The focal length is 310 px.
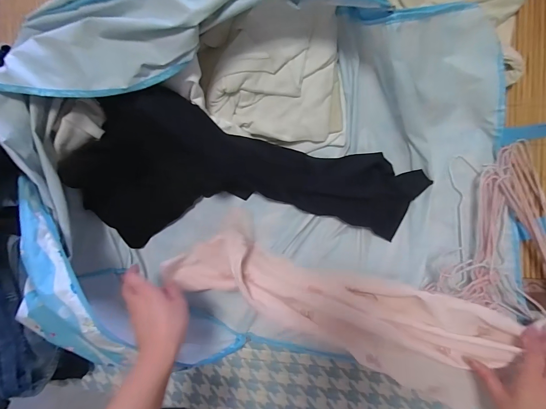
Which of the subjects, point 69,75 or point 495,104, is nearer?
point 69,75

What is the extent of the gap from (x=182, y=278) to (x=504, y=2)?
0.696 metres

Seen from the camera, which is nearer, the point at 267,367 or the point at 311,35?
the point at 311,35

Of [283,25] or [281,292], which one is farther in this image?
[281,292]

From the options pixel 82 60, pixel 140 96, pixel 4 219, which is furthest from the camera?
pixel 4 219

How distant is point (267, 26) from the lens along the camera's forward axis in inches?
17.89

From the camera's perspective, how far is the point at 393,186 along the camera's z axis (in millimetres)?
551

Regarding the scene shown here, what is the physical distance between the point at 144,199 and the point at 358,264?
40.7cm

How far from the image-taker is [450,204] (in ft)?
1.815

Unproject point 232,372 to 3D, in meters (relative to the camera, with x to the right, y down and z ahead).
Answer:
(-0.076, 0.312, 0.582)

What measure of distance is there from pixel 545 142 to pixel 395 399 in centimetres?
51.6

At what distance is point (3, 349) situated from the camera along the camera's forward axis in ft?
1.499

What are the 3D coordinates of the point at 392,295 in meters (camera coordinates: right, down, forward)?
(0.195, 0.148, 0.511)

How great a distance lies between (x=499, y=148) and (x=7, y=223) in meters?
0.820

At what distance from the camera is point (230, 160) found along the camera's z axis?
51.8 centimetres

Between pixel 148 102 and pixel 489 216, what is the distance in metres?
0.565

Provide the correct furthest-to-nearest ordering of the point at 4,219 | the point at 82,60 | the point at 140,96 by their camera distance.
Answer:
the point at 4,219
the point at 140,96
the point at 82,60

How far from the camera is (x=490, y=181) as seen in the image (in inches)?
20.17

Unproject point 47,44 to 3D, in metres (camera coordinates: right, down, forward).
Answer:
(-0.285, -0.202, 0.396)

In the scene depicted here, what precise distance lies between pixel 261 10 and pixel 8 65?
341mm

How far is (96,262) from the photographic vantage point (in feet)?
1.819

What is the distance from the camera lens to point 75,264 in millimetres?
513

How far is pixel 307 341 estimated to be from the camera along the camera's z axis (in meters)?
0.560
